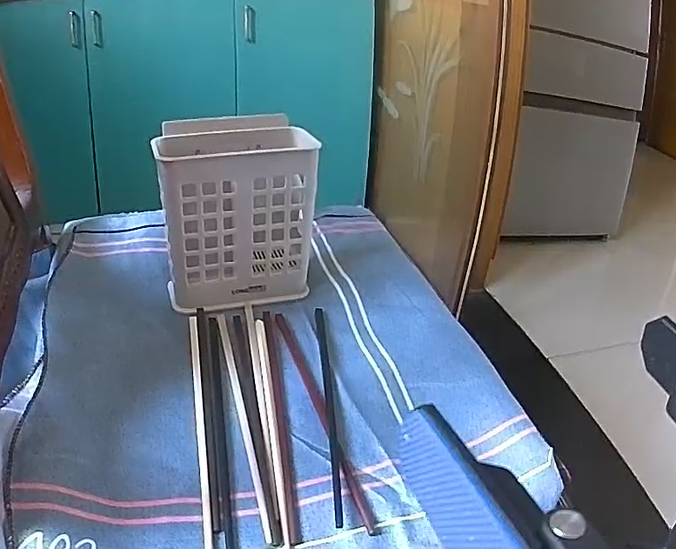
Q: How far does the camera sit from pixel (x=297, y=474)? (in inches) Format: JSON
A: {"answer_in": 13.5}
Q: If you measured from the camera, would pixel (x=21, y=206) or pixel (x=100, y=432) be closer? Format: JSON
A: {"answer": "pixel (x=100, y=432)"}
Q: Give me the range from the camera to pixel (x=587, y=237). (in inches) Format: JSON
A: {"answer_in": 76.9}
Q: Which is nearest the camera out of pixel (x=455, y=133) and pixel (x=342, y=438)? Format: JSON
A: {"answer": "pixel (x=342, y=438)"}
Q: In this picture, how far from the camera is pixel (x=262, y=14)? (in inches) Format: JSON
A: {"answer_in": 54.3}
